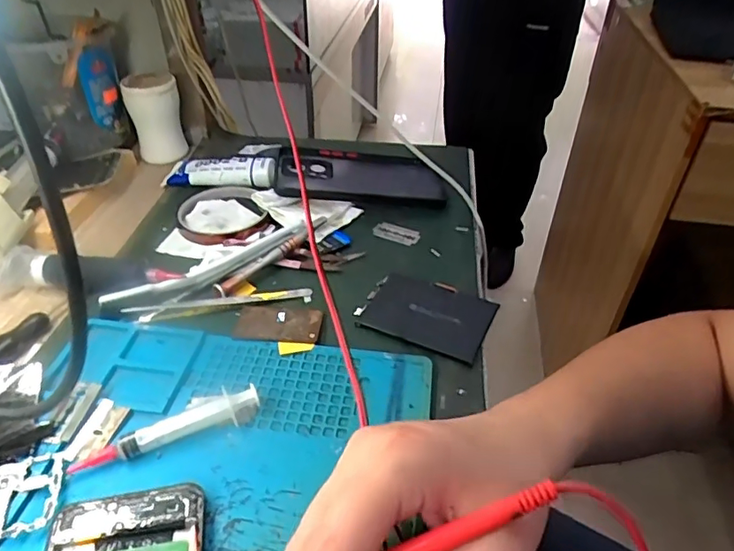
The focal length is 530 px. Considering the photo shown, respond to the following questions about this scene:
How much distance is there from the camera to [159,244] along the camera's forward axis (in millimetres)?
467

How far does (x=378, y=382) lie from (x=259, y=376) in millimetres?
77

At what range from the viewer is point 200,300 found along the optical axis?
0.39 meters

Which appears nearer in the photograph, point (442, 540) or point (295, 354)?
point (442, 540)

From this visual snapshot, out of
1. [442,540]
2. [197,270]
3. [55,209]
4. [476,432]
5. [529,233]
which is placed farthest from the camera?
[529,233]

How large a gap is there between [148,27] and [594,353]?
53.5 cm

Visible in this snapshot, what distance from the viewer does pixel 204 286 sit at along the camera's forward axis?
40.5 centimetres

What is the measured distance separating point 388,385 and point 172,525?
0.14m

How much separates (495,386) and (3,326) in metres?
1.37

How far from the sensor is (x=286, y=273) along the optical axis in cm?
42.8

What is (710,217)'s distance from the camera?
709 mm

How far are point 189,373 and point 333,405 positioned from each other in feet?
0.33

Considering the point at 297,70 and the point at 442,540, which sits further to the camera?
the point at 297,70

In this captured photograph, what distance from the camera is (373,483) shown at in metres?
0.19

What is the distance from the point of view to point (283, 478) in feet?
0.95

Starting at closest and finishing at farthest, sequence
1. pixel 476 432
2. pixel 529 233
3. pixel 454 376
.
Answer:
1. pixel 476 432
2. pixel 454 376
3. pixel 529 233

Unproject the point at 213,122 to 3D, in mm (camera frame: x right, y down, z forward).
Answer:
(-174, -172, 603)

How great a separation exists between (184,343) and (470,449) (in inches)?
8.98

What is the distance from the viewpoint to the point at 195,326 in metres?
0.38

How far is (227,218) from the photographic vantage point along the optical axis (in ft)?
1.63

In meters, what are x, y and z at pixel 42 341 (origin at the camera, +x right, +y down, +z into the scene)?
(-0.228, 0.047, 0.375)

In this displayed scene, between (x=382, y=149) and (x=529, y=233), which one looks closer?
(x=382, y=149)

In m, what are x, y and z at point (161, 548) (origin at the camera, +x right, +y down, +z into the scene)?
(-0.100, 0.132, 0.258)
